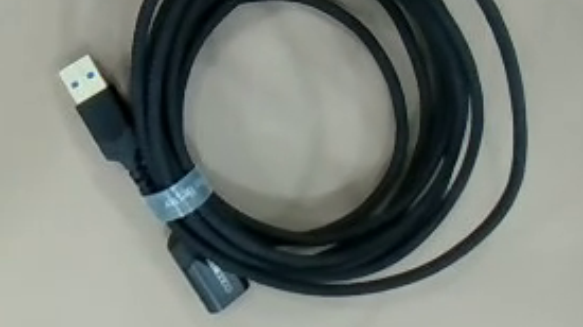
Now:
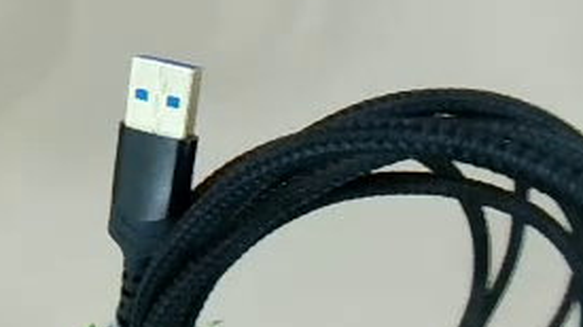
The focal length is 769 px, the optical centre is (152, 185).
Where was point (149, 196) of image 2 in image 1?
moved
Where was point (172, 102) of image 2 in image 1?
moved
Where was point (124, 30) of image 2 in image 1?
out of view
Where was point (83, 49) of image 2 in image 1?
out of view
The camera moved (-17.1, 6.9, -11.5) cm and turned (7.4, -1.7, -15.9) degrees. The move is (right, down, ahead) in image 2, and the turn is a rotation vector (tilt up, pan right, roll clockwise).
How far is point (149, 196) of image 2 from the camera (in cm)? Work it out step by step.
In image 1: it moved, so can't triangulate
Depth ≈ 12.7 cm
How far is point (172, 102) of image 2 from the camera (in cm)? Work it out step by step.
In image 1: it moved, so can't triangulate
Depth ≈ 12.5 cm
